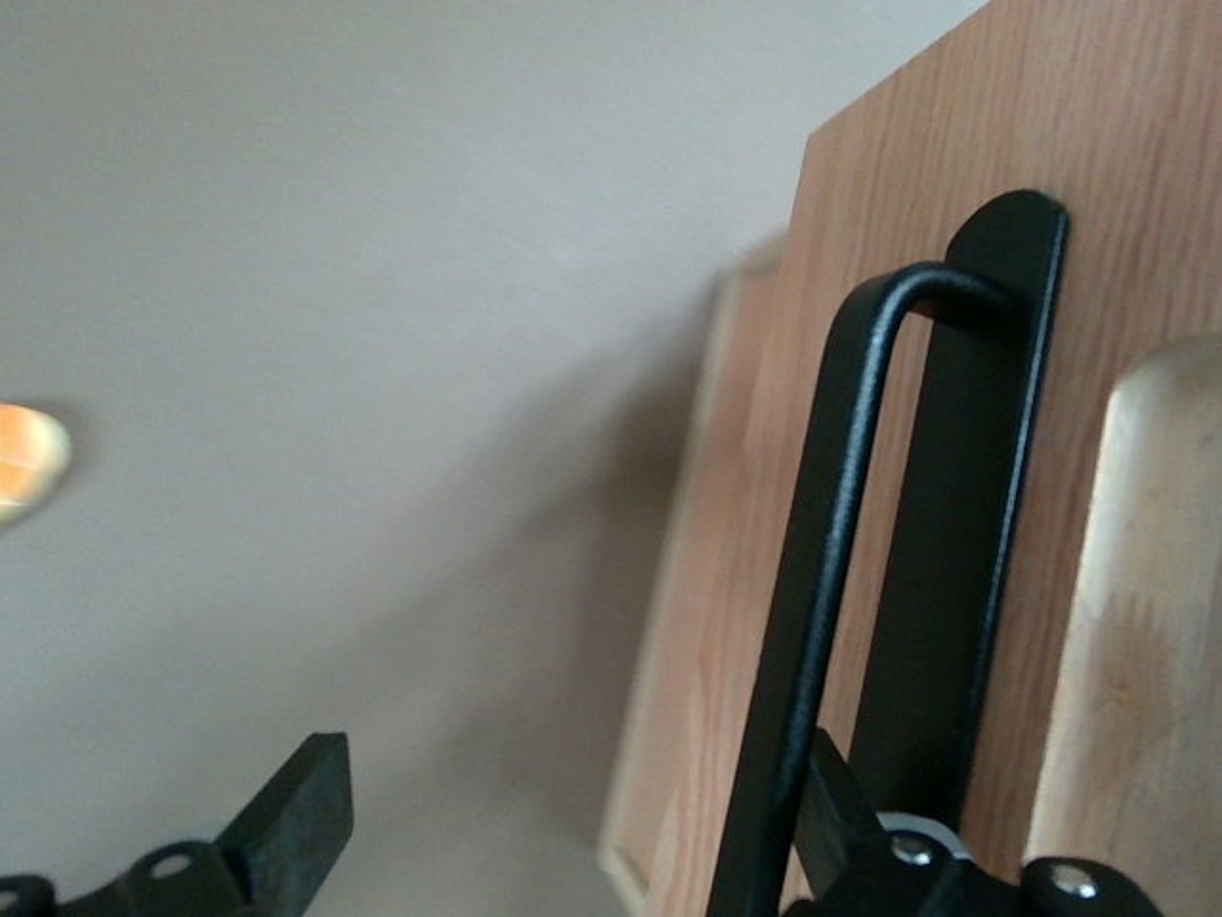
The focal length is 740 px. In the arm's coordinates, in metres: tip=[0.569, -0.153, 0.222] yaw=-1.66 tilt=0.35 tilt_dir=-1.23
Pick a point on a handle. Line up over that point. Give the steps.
Handle: at (986, 297)
Where the gripper would land: (455, 567)
Error right in the image ≈ 0.081 m
Error up in the image ≈ 0.088 m
Image right, in the arm's axes = (cos(yaw), sin(yaw)) = (cos(-1.66), sin(-1.66)) = (-0.089, -0.996)
Image up, in the arm's axes = (-sin(yaw), cos(yaw)) = (0.996, -0.089)
Move = error right · image right + error up · image up = 0.081 · (-0.089, -0.996) + 0.088 · (0.996, -0.089) = (0.080, -0.089) m
New position = tip + move = (0.569, -0.153) + (0.080, -0.089) = (0.649, -0.242) m
Length of the move = √(0.080² + (-0.089)²) = 0.120 m
Lined up before moving (within 0.02 m)? 0.120 ≥ 0.02, so no
